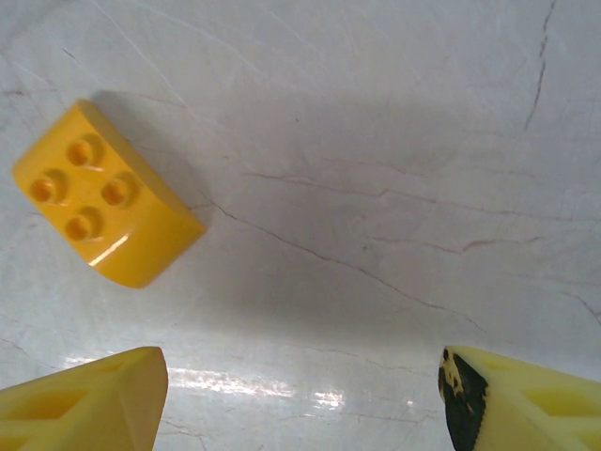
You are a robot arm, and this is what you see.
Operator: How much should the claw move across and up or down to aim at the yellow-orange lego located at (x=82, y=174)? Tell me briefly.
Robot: 6.8 cm to the left and 3.7 cm up.
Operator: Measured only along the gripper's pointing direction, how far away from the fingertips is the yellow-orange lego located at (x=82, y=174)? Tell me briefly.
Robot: About 4.1 cm, forward only.
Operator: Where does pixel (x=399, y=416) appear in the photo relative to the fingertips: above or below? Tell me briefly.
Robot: In the photo, pixel (x=399, y=416) is below the fingertips.
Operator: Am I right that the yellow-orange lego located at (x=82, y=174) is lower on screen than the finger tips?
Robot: No.
